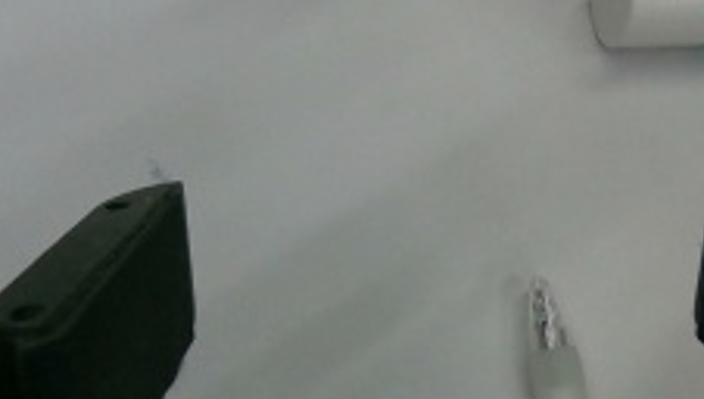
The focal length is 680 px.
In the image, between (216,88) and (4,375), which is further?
(216,88)

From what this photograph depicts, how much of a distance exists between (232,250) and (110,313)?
0.085 meters

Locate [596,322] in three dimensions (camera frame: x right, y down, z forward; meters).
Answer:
(0.058, 0.029, 0.157)

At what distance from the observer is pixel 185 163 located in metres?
0.167

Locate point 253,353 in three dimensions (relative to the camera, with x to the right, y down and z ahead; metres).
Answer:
(-0.022, 0.034, 0.153)

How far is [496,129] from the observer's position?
0.567 ft

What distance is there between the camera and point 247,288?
0.519 ft

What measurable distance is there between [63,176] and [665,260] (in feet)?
0.483

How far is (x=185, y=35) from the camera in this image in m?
0.179

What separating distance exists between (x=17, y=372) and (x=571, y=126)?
145mm

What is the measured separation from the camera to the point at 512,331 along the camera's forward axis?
6.15 inches

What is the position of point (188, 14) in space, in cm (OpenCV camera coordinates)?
(-4.3, -4.9, 18.1)

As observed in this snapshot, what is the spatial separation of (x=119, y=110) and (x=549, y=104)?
0.110m

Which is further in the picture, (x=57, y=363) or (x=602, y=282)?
(x=602, y=282)

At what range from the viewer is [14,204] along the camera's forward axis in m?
0.163

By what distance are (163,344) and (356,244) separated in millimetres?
76

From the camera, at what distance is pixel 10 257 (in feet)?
0.522

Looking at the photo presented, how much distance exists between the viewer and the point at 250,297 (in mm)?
158

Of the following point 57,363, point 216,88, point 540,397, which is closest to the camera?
point 57,363

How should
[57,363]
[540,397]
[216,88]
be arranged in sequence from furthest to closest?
[216,88]
[540,397]
[57,363]

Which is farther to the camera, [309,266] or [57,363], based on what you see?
[309,266]

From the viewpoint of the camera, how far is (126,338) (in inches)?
3.14

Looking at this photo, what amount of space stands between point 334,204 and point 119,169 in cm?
5.2
